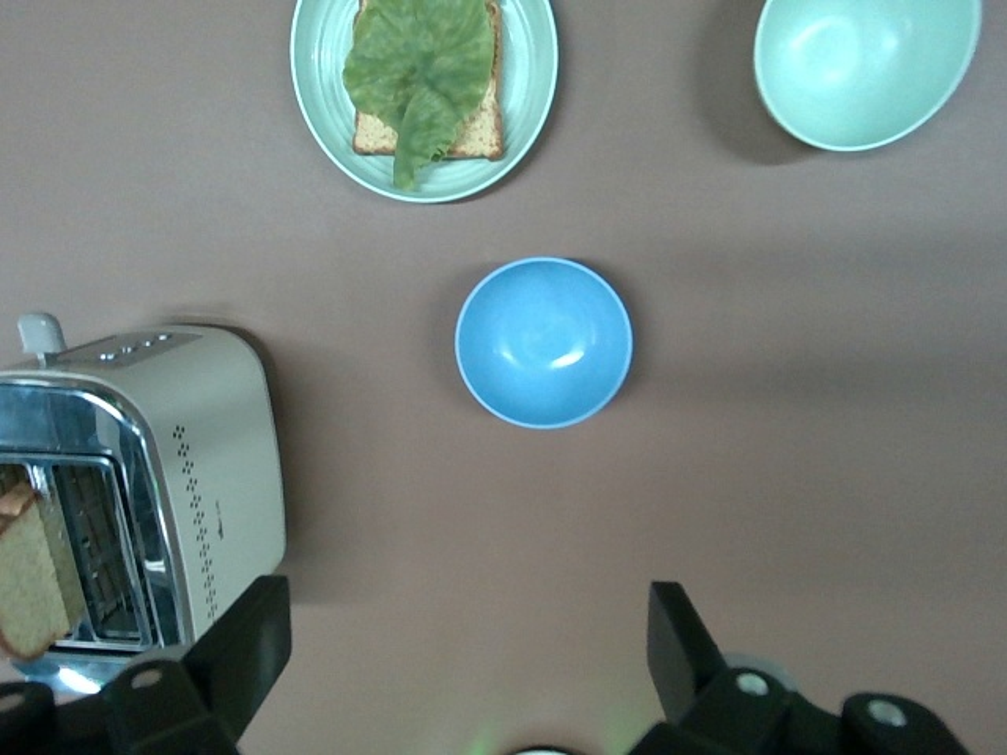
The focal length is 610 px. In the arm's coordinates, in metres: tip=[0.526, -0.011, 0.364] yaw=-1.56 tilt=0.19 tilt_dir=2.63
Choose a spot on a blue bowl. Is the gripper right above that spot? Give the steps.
Blue bowl: at (543, 334)
Where the gripper would land: (538, 350)
Gap right in the picture ≈ 0.005 m
Gap up in the picture ≈ 0.014 m
Picture right, in the arm's axes = (cos(yaw), sin(yaw)) = (cos(-1.56), sin(-1.56)) = (0.011, -1.000)
Picture up, in the arm's axes = (-sin(yaw), cos(yaw)) = (1.000, 0.011)
Move = gap right · picture right + gap up · picture up = 0.005 · (0.011, -1.000) + 0.014 · (1.000, 0.011) = (0.014, -0.005) m
Goal = tip + move = (0.526, -0.011) + (0.014, -0.005) = (0.540, -0.016) m
Distance to move = √(0.014² + (-0.005)²) = 0.015 m
Lined up (within 0.02 m)? 0.015 < 0.02, so yes
